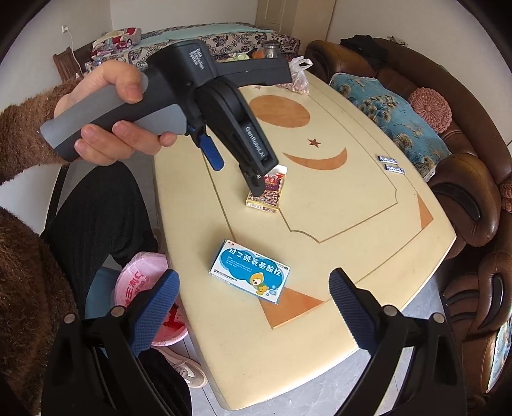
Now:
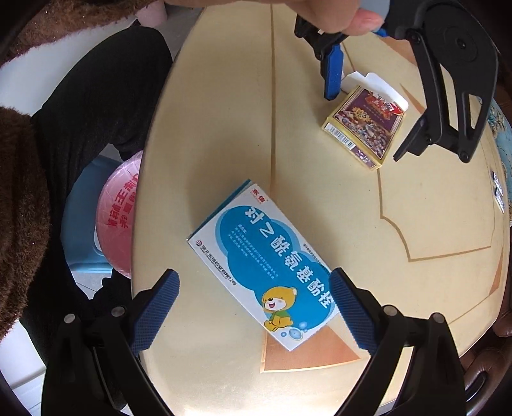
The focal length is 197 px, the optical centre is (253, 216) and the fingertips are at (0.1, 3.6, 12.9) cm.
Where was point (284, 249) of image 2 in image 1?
[249, 259]
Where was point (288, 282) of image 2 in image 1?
[257, 270]
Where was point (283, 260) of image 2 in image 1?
[250, 263]
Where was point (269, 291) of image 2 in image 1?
[251, 277]
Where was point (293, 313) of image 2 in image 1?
[266, 282]
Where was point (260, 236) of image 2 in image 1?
[238, 257]
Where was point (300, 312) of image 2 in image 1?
[269, 281]
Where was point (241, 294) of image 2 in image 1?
[241, 283]
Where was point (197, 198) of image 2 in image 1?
[204, 255]
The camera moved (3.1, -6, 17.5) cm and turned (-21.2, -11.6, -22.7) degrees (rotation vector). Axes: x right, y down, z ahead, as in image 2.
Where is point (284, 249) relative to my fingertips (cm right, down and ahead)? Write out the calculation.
In image 1: (249, 259)
Lens distortion: small
Corrected for the turn = (249, 259) rotated by (21.2, 11.6, 22.7) degrees = (287, 190)
Disparity in y = 190 - 249 = -59 px
Pixels from centre = 190 - 216 = -26 px
Depth = (focal length * move down - pixels from centre * move ahead) / disparity = (197 * (-6) - (-26) * 17.5) / (-59) = (-1182 - (-455)) / (-59) = -727 / (-59) = 12.3 cm
Right of the camera = (x - centre x) * depth / focal length = (284 - 253) * 12.3 / 197 = 1.9 cm
Down from the camera = (y - centre y) * depth / focal length = (249 - 216) * 12.3 / 197 = 2.1 cm
Offset = (right, down, depth) - fingertips = (1.9, 2.1, 12.3) - (0.1, 3.6, 12.9) = (1.8, -1.5, -0.6) cm
Between the fingers? maybe
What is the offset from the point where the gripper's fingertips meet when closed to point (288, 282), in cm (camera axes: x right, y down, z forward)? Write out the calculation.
In image 1: (257, 270)
Lens distortion: small
Corrected for the turn = (257, 270) rotated by (21.2, 11.6, 22.7) degrees = (289, 203)
Disparity in y = 203 - 282 = -79 px
Pixels from centre = 203 - 216 = -13 px
Depth = (focal length * move down - pixels from centre * move ahead) / disparity = (197 * (-6) - (-13) * 17.5) / (-79) = (-1182 - (-227.5)) / (-79) = -954.5 / (-79) = 12.1 cm
Right of the camera ≈ 2.2 cm
Down from the camera ≈ 4.3 cm
Offset = (right, down, depth) - fingertips = (2.2, 4.3, 12.1) - (0.1, 3.6, 12.9) = (2.1, 0.7, -0.8) cm
Between the fingers? maybe
